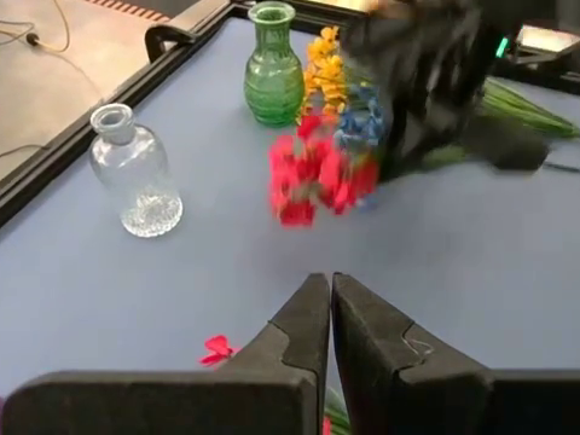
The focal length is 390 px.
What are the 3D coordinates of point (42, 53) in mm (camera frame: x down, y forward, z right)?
(-930, 2225, -1402)

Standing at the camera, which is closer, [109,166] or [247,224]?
[109,166]

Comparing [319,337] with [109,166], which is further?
[109,166]

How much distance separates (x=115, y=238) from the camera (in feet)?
1.305

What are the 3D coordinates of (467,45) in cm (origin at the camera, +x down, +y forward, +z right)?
(-11.4, 25.6, 11.7)

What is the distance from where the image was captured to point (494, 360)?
31.8 centimetres

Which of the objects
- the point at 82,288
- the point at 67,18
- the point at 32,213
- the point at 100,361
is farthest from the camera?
the point at 67,18

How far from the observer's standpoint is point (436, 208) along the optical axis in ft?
1.376

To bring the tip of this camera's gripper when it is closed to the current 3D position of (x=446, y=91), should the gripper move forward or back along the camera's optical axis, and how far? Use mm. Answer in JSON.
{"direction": "forward", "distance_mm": 162}

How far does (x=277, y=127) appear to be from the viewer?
50.1 centimetres

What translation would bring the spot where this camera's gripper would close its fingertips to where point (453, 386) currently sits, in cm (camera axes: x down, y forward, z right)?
(-0.2, -6.9, 0.6)

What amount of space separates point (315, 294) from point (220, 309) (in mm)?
276

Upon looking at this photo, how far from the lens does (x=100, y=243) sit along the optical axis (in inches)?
15.54

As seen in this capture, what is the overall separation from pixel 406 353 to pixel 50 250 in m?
0.416

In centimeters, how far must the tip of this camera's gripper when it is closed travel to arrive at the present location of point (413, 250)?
29.9

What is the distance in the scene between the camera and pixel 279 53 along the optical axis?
0.438 metres

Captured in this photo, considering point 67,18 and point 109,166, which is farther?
point 67,18

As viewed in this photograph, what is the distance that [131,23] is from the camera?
7.985 feet

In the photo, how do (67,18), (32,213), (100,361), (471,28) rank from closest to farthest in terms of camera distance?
(471,28) < (100,361) < (32,213) < (67,18)

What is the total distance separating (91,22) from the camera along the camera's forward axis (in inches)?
96.22

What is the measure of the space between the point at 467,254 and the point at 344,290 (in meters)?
0.334

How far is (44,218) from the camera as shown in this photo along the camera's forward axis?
414 mm

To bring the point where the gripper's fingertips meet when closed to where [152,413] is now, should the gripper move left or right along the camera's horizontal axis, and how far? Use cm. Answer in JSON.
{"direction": "left", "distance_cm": 2.4}

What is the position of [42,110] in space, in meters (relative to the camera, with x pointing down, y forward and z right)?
(-0.522, 1.914, -1.206)

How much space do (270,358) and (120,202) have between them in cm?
34.0

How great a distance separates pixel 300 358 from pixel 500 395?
0.032 m

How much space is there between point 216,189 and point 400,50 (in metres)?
0.257
